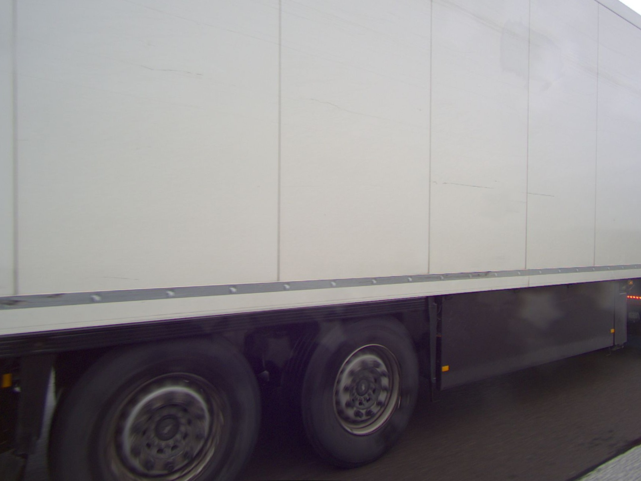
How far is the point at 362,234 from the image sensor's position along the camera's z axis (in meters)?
2.51

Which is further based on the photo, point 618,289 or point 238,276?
point 618,289

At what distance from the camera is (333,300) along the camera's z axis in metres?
2.46

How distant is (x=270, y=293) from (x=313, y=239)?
1.39 feet

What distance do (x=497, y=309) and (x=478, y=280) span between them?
364 mm

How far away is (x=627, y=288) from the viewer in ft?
13.9

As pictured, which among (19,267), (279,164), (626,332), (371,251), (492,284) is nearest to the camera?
(19,267)

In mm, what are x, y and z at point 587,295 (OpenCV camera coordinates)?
(2701, 532, 4117)

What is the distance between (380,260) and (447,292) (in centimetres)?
71

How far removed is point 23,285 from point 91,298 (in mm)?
257

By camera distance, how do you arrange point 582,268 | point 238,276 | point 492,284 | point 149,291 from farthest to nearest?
point 582,268 > point 492,284 > point 238,276 > point 149,291

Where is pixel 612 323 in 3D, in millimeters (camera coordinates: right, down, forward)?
(3215, 879, 4482)

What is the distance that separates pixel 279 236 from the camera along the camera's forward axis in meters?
2.19

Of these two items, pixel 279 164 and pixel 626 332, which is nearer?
pixel 279 164

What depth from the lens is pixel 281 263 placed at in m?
2.25

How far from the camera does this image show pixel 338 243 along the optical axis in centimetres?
246

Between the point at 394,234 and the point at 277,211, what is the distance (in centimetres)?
90

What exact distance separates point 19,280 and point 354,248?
1714mm

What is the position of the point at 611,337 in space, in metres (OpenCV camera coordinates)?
(3.06, 0.98, 4.27)

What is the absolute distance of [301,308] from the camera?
229cm

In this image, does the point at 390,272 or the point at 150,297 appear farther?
the point at 390,272

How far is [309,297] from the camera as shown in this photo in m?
2.33

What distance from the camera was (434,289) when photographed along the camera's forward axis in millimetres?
2871
